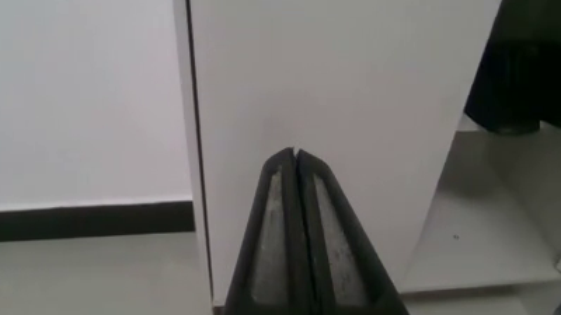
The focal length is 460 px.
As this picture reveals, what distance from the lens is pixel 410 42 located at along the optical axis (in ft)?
1.190

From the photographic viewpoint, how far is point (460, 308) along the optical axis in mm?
686

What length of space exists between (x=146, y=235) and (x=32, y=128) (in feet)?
0.836

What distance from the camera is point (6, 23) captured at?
0.559 meters

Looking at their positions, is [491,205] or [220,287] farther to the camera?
[491,205]

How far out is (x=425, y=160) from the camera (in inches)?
17.35

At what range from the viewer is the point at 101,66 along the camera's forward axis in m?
0.607

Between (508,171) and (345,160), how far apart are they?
424 mm

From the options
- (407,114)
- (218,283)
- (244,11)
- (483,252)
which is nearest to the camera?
(244,11)

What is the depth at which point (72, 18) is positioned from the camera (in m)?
0.567

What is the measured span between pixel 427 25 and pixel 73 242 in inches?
26.05

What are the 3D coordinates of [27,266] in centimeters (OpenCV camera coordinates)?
(-41.3, 17.8, 72.0)

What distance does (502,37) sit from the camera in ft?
2.149

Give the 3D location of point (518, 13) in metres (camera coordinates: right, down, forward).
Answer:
(0.317, -0.192, 0.641)

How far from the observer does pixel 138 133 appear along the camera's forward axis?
26.61 inches

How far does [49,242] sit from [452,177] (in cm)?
67.4

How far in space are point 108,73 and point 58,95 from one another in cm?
8.1

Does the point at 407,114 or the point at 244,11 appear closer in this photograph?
the point at 244,11

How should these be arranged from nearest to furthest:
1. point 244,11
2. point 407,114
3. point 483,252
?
point 244,11 < point 407,114 < point 483,252

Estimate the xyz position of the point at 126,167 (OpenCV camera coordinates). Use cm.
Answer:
(-24.0, 1.6, 70.9)

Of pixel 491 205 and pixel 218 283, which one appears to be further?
pixel 491 205

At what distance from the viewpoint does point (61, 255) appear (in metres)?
0.740

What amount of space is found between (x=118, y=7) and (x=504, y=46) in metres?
0.487
